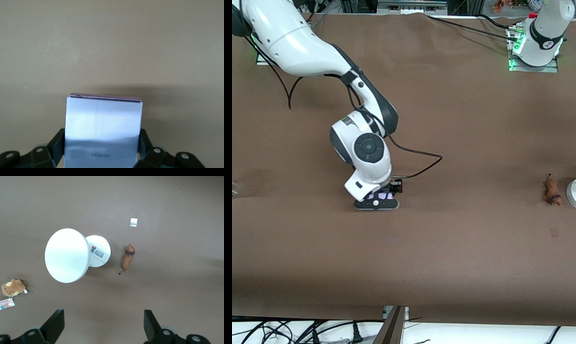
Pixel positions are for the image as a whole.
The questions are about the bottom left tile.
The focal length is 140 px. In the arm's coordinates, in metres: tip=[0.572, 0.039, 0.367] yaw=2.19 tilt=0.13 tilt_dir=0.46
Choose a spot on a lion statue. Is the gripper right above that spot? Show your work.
Lion statue: pixel (127, 259)
Where the gripper would land: (112, 256)
Offset right in the picture ~ 0.055 m
Offset up in the picture ~ -0.001 m
Picture right, in the arm's axes = (cos(yaw), sin(yaw)) = (cos(2.19), sin(2.19)) = (-0.580, 0.814)
Picture up, in the arm's axes = (-sin(yaw), cos(yaw)) = (-0.814, -0.580)
Move = offset right * picture right + offset up * picture up = 0.055 * (-0.580, 0.814) + (-0.001) * (-0.814, -0.580) = (-0.031, 0.045) m
New position = tip + move = (0.572, 0.039) + (-0.031, 0.045) = (0.541, 0.084) m
Distance to move = sqrt((-0.031)**2 + 0.045**2) = 0.055 m
Lined up (within 0.02 m)? 0.055 >= 0.02, so no
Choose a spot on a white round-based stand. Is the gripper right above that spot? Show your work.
White round-based stand: pixel (75, 254)
Where the gripper would land: (112, 256)
Offset right in the picture ~ -0.068 m
Offset up in the picture ~ 0.051 m
Picture right, in the arm's axes = (cos(yaw), sin(yaw)) = (cos(2.19), sin(2.19)) = (-0.580, 0.814)
Picture up, in the arm's axes = (-sin(yaw), cos(yaw)) = (-0.814, -0.580)
Move = offset right * picture right + offset up * picture up = -0.068 * (-0.580, 0.814) + 0.051 * (-0.814, -0.580) = (-0.002, -0.085) m
New position = tip + move = (0.572, 0.039) + (-0.002, -0.085) = (0.570, -0.046) m
Distance to move = sqrt((-0.002)**2 + (-0.085)**2) = 0.085 m
Lined up (within 0.02 m)? 0.085 >= 0.02, so no
